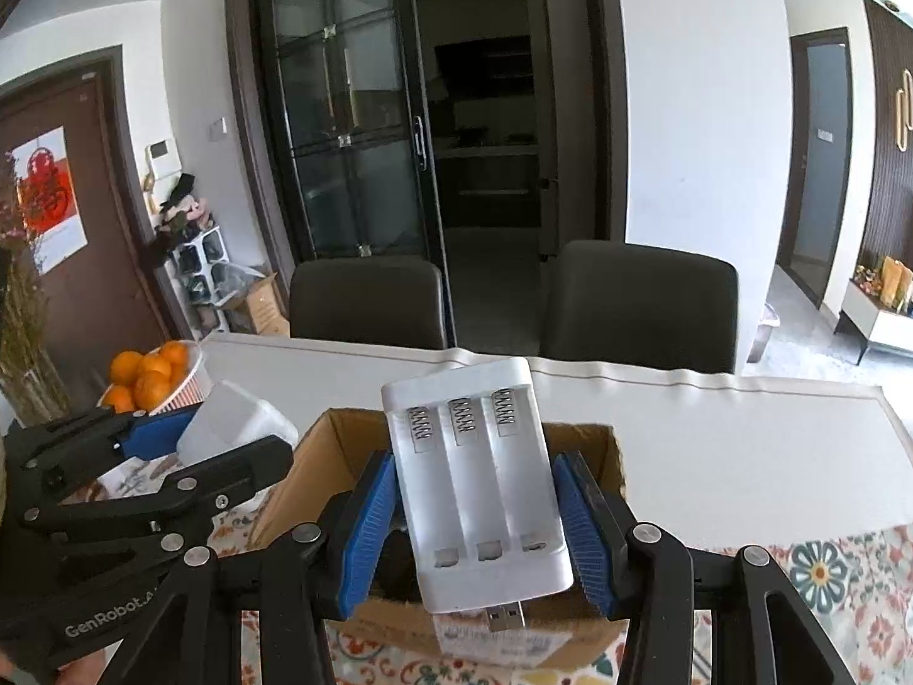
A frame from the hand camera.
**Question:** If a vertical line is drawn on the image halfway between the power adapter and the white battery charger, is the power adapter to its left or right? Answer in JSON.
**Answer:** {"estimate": "left"}

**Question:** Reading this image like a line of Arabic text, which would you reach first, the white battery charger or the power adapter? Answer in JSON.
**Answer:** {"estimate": "the white battery charger"}

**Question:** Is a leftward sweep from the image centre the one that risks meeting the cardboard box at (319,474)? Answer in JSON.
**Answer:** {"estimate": "yes"}

